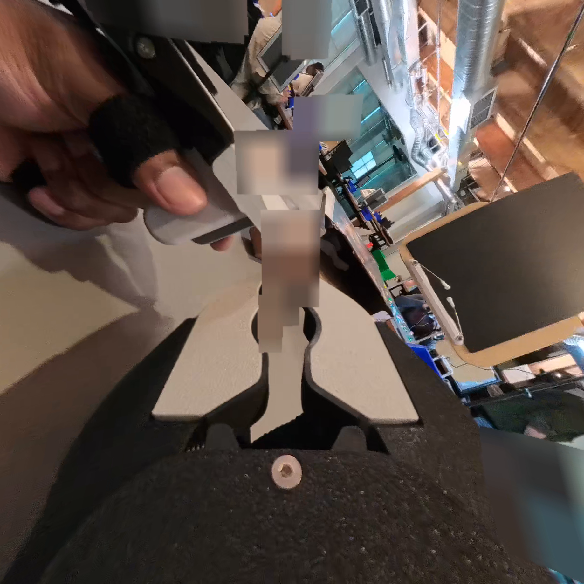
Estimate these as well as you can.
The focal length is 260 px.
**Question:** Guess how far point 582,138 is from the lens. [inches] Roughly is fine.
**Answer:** ~134 in

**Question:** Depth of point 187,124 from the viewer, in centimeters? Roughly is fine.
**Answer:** ~10 cm

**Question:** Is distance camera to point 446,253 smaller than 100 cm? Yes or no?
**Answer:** yes

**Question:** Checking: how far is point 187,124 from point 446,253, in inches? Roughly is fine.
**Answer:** ~26 in

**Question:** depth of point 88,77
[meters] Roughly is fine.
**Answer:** ~0.09 m

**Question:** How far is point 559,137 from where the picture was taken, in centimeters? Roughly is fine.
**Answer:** ~355 cm

